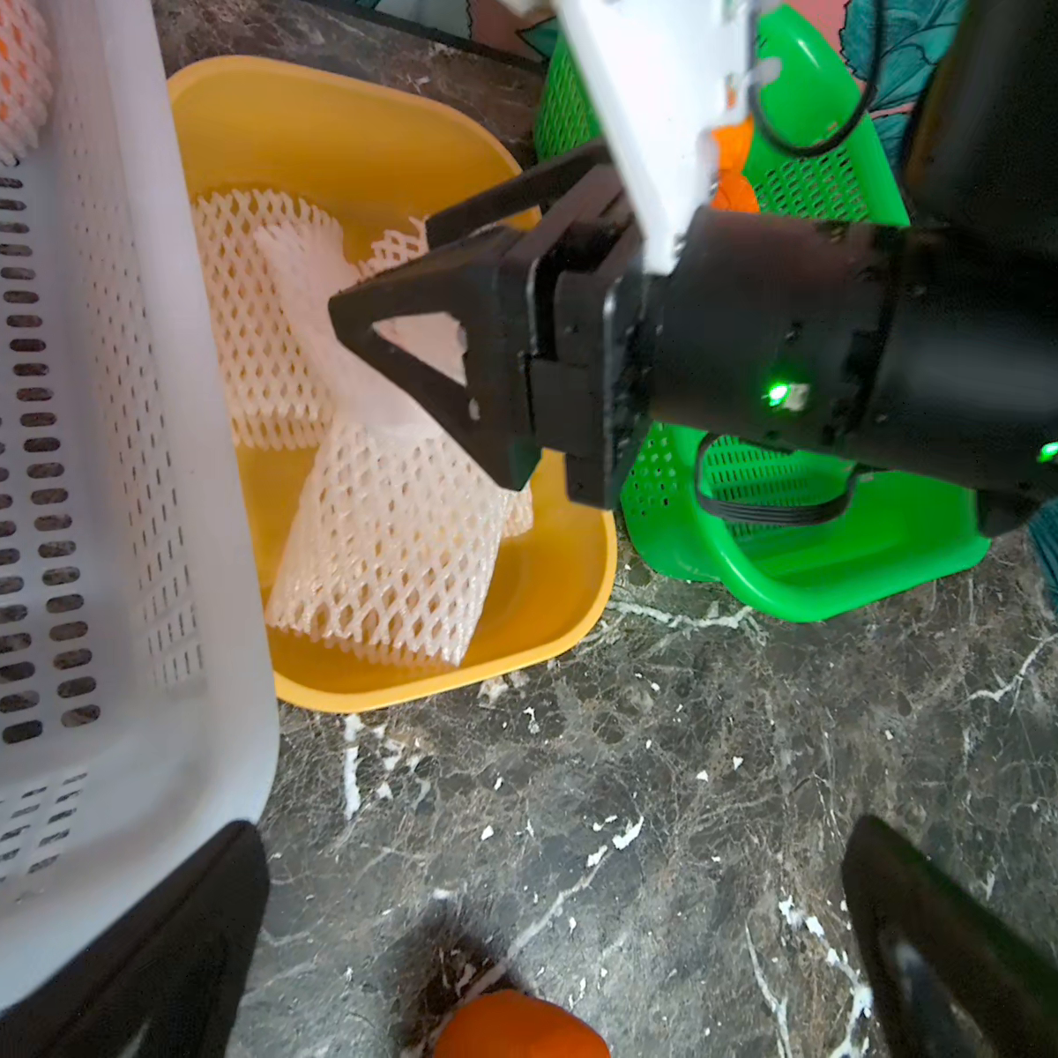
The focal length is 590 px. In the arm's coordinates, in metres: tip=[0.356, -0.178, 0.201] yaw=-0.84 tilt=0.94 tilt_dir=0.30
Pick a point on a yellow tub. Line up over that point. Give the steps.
Yellow tub: at (383, 156)
Going straight down, the gripper lands at: (330, 786)
Gap right in the image ~ -0.016 m, ignoring height (the point only appears right of the landing spot because of the viewpoint)
Gap up in the image ~ 0.268 m
Image right, in the arm's axes = (cos(yaw), sin(yaw)) = (cos(-0.84), sin(-0.84)) = (0.667, -0.745)
Image up, in the arm's axes = (-sin(yaw), cos(yaw)) = (0.745, 0.667)
Move = gap right * image right + gap up * image up = -0.016 * (0.667, -0.745) + 0.268 * (0.745, 0.667) = (0.189, 0.191) m
Goal = tip + move = (0.356, -0.178) + (0.189, 0.191) = (0.545, 0.013) m
Length of the move = sqrt(0.189**2 + 0.191**2) = 0.269 m
Lined up already (within 0.02 m)? 0.269 >= 0.02, so no
